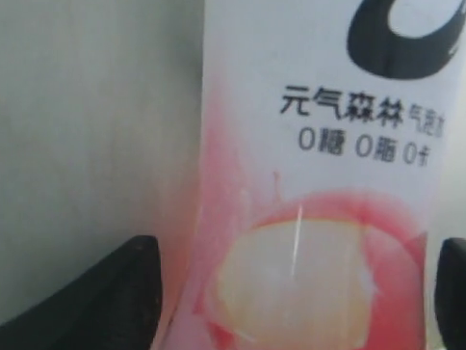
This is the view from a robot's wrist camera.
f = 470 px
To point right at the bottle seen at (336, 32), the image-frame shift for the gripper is up.
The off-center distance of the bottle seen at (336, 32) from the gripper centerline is 0.6 cm to the right.
